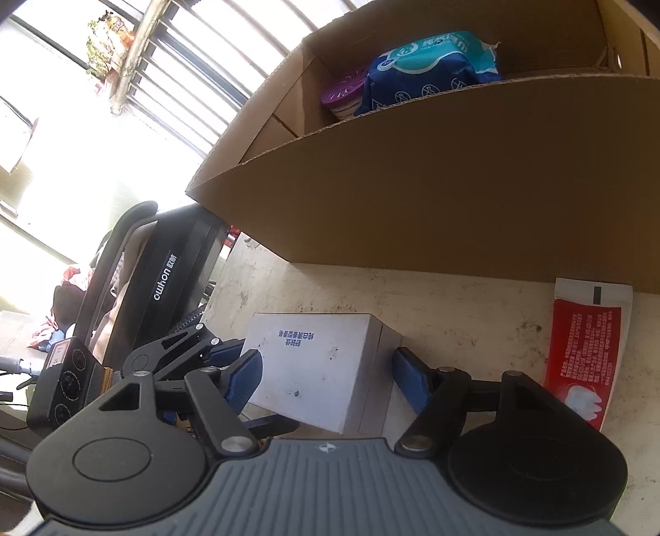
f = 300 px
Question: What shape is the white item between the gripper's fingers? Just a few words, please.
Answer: A rectangular box

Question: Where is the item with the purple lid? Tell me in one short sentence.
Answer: It is inside the open brown carton, next to a blue package.

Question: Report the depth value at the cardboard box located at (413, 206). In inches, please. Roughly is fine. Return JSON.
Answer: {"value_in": 5}

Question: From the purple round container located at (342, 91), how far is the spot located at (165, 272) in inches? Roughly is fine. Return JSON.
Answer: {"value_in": 17}

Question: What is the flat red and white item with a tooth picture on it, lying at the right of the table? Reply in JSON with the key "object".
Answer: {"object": "tube, probably toothpaste"}

